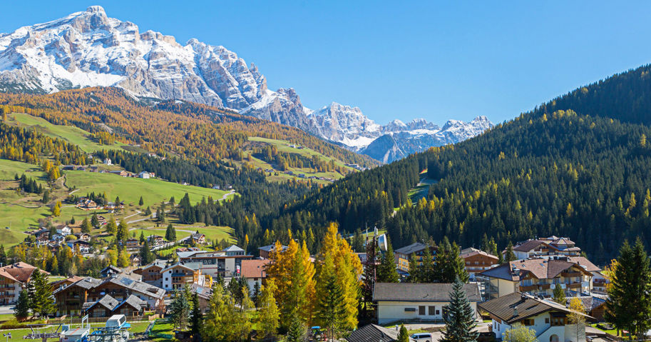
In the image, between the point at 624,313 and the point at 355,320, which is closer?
the point at 624,313

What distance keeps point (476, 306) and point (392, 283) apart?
11.6 m

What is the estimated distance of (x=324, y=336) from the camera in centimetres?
5948

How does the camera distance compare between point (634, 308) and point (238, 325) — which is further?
point (238, 325)

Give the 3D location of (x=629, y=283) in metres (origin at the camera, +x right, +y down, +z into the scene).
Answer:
(29.04, 10.85, 45.69)

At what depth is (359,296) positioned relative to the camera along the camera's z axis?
2709 inches

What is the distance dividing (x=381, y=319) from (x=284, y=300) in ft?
43.9

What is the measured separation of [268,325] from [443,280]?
1257 inches

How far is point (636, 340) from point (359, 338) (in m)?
25.7

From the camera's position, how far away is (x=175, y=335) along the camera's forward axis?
220 feet

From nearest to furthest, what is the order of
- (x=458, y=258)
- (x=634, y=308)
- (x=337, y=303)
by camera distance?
1. (x=634, y=308)
2. (x=337, y=303)
3. (x=458, y=258)

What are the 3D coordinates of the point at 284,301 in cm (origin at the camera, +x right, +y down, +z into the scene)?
(-511, 1647, 6224)

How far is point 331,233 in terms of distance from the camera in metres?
75.2

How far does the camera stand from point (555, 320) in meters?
48.9

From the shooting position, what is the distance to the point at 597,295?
7438 centimetres

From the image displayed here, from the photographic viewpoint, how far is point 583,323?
4793 cm

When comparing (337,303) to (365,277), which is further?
(365,277)

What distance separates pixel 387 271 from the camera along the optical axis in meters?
75.0

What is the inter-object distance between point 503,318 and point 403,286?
17.8 meters

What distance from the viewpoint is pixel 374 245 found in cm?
7174

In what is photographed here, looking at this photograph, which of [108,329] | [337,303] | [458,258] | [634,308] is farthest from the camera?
[458,258]

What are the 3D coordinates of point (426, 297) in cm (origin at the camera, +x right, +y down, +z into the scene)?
(1365, 1703, 6554)

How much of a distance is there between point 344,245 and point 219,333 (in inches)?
811
